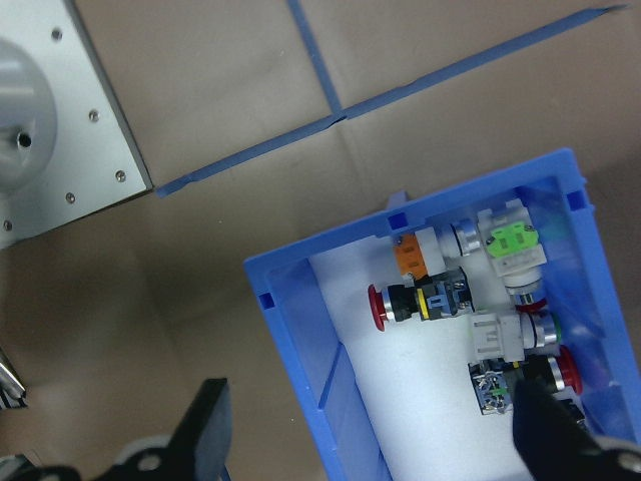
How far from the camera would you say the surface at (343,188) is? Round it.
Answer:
About 15 inches from the camera.
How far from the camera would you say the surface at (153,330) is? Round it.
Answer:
About 17 inches from the camera.
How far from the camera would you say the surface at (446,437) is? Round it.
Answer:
About 15 inches from the camera.
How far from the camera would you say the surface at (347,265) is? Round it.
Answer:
About 15 inches from the camera.
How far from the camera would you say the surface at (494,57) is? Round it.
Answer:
About 14 inches from the camera.
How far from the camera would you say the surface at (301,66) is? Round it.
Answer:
About 15 inches from the camera.
